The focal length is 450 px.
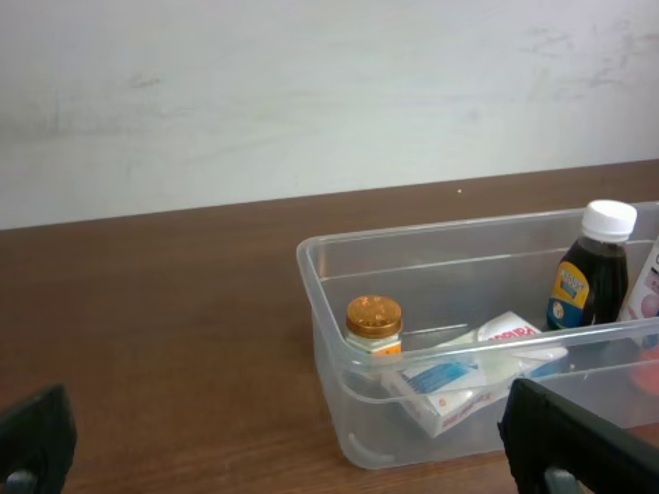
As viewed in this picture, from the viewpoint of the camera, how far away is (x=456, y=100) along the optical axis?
0.649 metres

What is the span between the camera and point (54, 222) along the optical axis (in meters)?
0.568

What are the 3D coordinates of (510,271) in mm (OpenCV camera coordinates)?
(144, 19, 370)

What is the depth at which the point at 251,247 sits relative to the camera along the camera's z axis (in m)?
0.516

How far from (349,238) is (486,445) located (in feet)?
0.511

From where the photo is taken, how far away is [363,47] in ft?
1.906

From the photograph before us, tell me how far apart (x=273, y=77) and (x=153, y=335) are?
14.16 inches

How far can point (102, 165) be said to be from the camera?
1.814 ft

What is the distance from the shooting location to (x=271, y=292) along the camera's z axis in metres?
0.434

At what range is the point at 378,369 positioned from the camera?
218 millimetres

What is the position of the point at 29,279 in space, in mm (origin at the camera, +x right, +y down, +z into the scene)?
(-322, 35, 450)

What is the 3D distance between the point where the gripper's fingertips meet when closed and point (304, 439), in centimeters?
21.6

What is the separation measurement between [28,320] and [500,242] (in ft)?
1.376

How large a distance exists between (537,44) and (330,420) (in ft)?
1.975

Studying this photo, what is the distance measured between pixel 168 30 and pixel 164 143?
0.441 feet

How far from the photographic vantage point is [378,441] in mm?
251

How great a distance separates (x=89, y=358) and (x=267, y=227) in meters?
0.271

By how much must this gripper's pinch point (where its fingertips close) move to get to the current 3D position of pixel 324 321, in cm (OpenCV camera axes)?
(0.6, 0.8, 15.6)

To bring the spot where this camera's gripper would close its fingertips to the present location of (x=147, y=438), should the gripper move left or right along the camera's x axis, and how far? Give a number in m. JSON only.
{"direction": "left", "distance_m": 0.112}

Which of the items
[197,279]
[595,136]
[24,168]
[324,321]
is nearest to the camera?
[324,321]

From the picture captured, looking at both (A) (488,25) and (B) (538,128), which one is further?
(B) (538,128)

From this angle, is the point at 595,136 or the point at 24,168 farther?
the point at 595,136

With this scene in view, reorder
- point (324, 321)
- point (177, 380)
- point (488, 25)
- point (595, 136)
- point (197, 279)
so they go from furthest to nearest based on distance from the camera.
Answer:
point (595, 136) > point (488, 25) > point (197, 279) > point (177, 380) > point (324, 321)

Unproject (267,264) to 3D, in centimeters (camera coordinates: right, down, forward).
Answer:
(-6.9, 1.9, 48.2)

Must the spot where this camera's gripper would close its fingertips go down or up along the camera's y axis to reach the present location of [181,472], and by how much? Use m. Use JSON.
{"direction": "down", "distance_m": 0.104}

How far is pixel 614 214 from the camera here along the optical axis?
32.4cm

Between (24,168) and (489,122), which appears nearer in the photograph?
(24,168)
